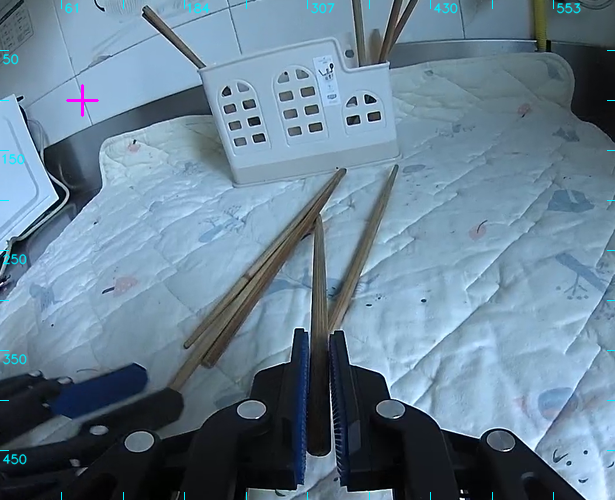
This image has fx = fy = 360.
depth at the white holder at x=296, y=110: 34.4 centimetres
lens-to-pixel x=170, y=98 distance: 50.9 centimetres
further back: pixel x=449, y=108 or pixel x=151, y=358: pixel x=449, y=108
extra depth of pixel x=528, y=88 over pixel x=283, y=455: 33.9 centimetres
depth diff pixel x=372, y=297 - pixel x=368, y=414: 13.4 centimetres
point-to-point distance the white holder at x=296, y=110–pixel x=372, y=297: 22.0 centimetres
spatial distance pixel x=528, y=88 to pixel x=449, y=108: 13.2 centimetres
